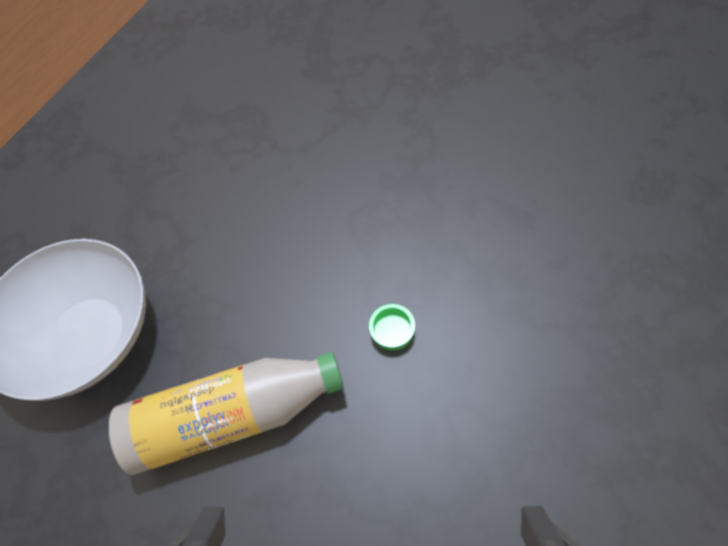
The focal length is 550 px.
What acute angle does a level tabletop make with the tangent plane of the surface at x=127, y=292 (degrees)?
Approx. 39 degrees.

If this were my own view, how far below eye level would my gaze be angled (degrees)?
Approx. 62 degrees.

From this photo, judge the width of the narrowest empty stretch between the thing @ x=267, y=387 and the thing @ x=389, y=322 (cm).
Approx. 3.6 cm.

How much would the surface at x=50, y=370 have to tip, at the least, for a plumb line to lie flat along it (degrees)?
Approx. 56 degrees.

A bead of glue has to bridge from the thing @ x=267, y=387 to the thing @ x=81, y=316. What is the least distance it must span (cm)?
Approx. 2.8 cm.

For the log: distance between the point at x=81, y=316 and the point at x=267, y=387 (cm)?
Approx. 21.7 cm.

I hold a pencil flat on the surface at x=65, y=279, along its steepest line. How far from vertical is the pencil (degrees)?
Approx. 48 degrees.

